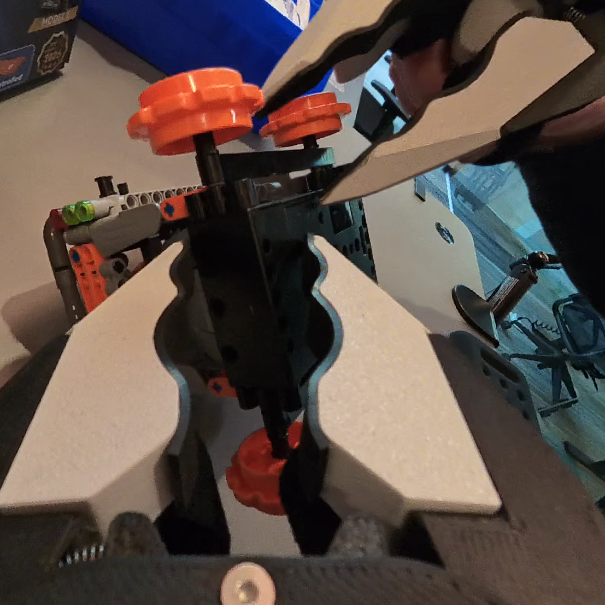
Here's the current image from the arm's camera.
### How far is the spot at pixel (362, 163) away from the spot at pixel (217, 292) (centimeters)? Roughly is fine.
Approximately 7cm.

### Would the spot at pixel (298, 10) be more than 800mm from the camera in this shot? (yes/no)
No.

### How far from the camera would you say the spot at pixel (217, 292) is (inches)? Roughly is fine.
Approximately 5in.

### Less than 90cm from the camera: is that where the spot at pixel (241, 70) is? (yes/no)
Yes.

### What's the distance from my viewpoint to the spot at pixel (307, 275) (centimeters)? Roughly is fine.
Approximately 13cm.

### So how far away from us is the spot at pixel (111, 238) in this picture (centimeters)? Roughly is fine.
Approximately 16cm.

